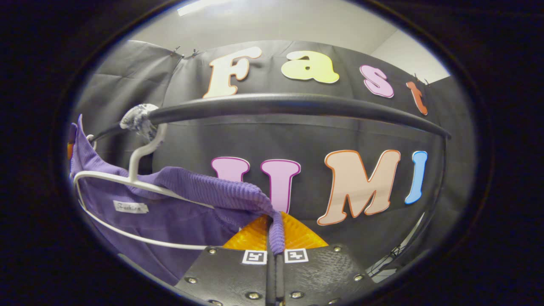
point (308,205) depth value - 16.3 in
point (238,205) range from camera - 4.6 in
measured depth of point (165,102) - 18.5 in
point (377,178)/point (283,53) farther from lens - point (283,53)
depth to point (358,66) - 16.6 in
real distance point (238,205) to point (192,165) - 17.1 in
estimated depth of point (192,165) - 17.8 in
